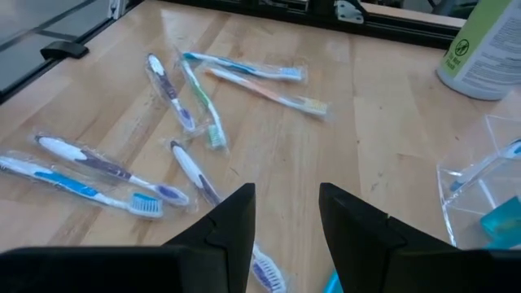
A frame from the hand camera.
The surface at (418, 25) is 0.8 inches above the table.
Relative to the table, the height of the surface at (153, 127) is 0.0 inches.
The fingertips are 5.1 inches off the table.
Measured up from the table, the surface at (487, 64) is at 2.2 inches.
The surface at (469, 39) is 2.8 inches above the table.
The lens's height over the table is 8.7 inches.
